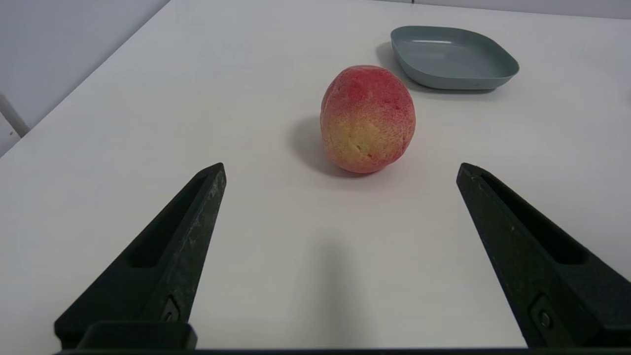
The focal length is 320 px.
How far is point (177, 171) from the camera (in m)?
0.240
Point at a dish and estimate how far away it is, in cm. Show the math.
Location: (453, 57)
Endpoints: (394, 55), (518, 62)
Span in pixels = sqrt((518 - 394)^2 + (62 - 55)^2) = 124 px
Actual span: about 14.1 cm
Depth = focal length * actual span / span in pixels = 320 * 14.1 / 124 = 36.4 cm
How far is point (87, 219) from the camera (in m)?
0.206
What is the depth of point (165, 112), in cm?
29.3
